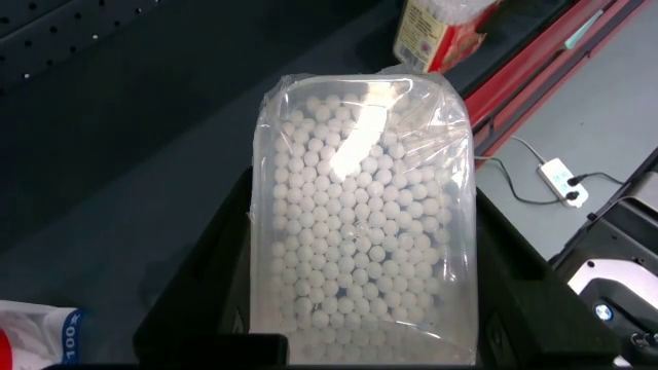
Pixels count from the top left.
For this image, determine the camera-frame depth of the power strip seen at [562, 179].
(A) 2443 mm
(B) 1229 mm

B

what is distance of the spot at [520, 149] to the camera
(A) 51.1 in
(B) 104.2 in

A

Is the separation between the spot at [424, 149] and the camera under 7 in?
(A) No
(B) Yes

B

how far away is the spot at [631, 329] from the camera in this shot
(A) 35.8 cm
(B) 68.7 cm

A

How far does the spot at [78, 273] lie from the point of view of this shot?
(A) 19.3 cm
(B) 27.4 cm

B

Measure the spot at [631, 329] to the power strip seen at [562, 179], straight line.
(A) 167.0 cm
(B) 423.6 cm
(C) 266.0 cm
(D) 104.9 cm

D

